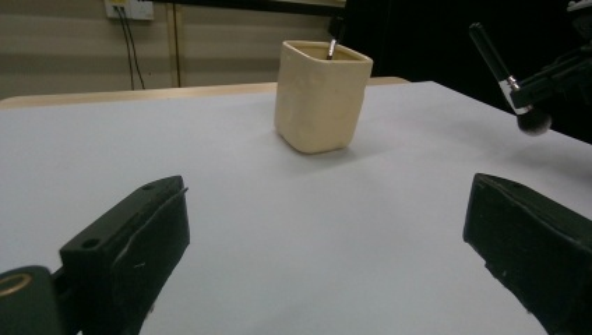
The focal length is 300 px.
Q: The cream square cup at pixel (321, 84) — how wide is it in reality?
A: Around 9.8 cm, I'd say.
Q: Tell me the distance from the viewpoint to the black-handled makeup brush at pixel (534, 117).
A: 37.5 cm, roughly.
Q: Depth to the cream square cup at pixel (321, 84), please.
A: About 29.8 cm.
